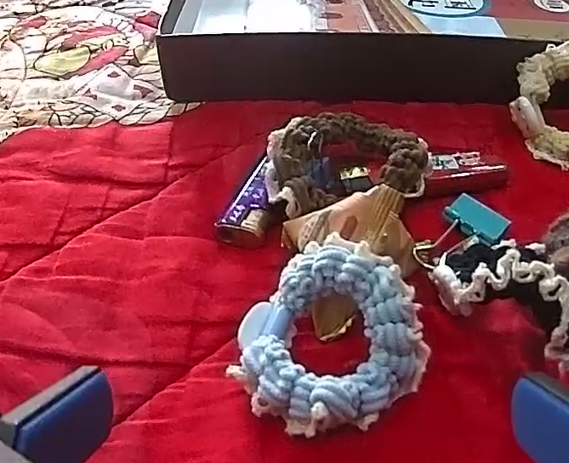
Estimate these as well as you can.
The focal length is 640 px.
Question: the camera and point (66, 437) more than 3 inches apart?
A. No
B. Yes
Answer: B. Yes

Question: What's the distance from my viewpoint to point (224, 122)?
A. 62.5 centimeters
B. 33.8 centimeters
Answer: B. 33.8 centimeters

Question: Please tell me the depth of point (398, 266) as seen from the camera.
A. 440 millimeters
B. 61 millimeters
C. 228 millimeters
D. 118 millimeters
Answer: C. 228 millimeters

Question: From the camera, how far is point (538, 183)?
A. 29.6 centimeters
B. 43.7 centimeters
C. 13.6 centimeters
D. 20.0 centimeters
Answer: A. 29.6 centimeters

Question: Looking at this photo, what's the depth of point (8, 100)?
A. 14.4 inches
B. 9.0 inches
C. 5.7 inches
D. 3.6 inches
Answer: A. 14.4 inches

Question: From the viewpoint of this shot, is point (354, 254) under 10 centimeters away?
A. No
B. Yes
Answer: A. No

